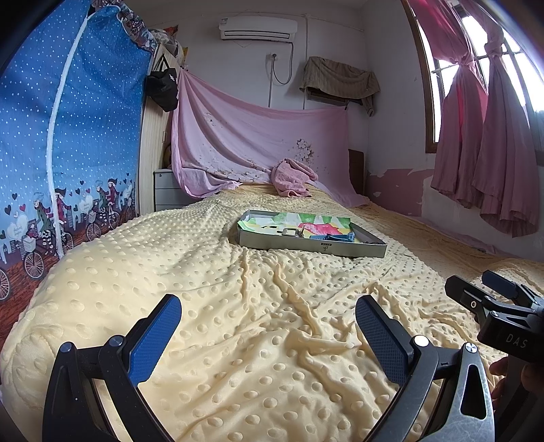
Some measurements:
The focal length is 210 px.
the pale yellow dotted blanket at (238, 289) depth (cm) = 27
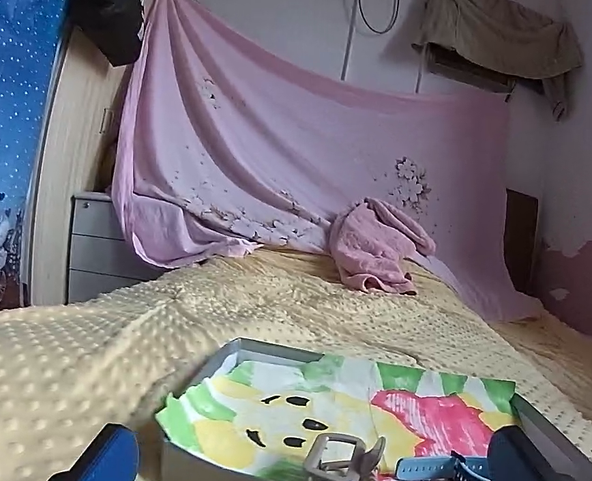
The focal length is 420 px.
the spot at (70, 153) depth (cm) = 128
